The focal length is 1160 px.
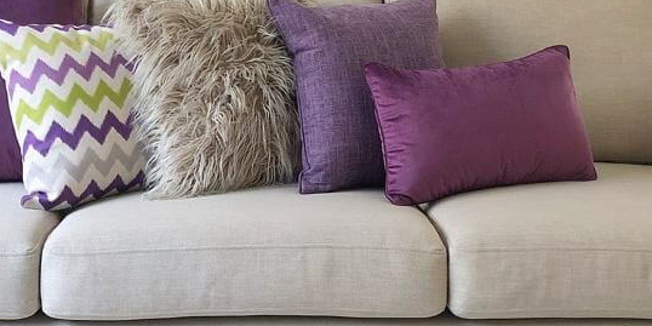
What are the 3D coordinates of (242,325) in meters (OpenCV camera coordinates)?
(-0.15, 0.29, 2.08)

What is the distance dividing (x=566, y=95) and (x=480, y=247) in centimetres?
55

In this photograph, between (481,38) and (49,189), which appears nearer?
(49,189)

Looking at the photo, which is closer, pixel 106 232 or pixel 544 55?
pixel 106 232

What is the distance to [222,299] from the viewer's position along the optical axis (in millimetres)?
2035

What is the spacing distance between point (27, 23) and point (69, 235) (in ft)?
2.06

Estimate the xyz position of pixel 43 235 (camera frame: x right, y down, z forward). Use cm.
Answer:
(-52, 13, 208)

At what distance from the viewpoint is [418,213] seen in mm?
2246

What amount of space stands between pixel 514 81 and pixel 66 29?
3.06 ft

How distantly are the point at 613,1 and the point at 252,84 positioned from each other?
97 cm

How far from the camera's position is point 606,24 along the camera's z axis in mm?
2799

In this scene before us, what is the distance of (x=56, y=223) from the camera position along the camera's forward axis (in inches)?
86.0

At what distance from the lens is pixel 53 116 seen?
226 centimetres

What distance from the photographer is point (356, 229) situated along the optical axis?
210 cm

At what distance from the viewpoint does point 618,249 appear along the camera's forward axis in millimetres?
2097

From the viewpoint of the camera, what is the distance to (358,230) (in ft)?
6.87

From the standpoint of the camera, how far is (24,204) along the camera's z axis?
7.32ft

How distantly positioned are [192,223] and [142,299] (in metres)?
0.17

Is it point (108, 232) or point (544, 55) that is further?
point (544, 55)

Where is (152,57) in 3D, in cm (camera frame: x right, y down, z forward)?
(-36, -22, 237)

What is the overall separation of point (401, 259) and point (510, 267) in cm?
19
